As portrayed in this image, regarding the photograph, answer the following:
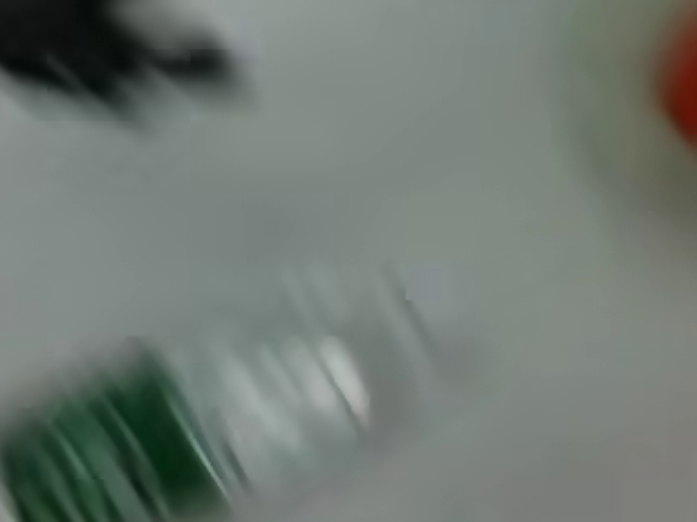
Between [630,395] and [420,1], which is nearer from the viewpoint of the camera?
[630,395]

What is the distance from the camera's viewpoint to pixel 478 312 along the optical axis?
45.1 cm

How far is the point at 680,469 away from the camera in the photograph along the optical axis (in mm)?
392

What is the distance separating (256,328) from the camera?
47.5 cm

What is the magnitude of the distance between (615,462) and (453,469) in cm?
4.8

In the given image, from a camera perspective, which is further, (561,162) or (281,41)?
(281,41)

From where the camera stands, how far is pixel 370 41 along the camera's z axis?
0.57 m

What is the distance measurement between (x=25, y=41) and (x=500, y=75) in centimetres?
19.2

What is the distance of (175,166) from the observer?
0.55 m

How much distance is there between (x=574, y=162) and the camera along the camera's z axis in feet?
1.59

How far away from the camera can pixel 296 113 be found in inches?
21.71

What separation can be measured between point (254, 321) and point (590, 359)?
0.396 feet

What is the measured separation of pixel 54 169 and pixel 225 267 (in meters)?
0.11

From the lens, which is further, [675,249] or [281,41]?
[281,41]

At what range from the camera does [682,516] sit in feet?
1.26

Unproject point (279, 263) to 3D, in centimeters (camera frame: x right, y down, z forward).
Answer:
(-2.5, 0.1, 49.4)

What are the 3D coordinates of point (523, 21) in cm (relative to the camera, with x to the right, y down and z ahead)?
(7.1, -9.8, 54.6)

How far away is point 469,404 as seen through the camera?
0.43 meters

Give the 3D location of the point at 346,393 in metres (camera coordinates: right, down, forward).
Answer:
(-0.001, 0.043, 0.445)

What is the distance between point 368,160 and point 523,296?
0.10 m

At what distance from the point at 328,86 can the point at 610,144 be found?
0.424 feet
